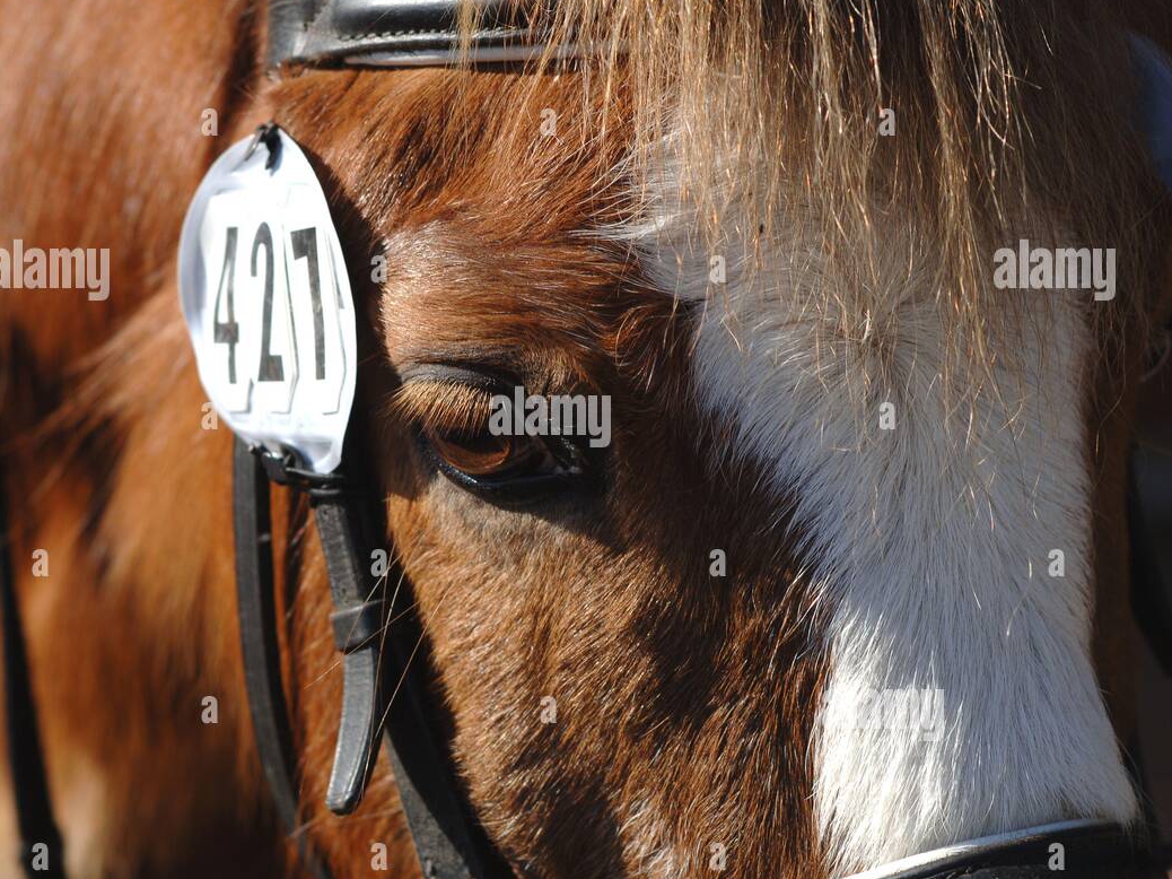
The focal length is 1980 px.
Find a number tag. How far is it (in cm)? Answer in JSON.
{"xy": [270, 301], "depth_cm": 55.4}
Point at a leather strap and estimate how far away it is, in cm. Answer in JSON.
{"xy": [363, 679], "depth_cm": 54.4}
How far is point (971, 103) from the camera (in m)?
0.49
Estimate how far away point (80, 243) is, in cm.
65.7
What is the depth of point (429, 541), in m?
0.54
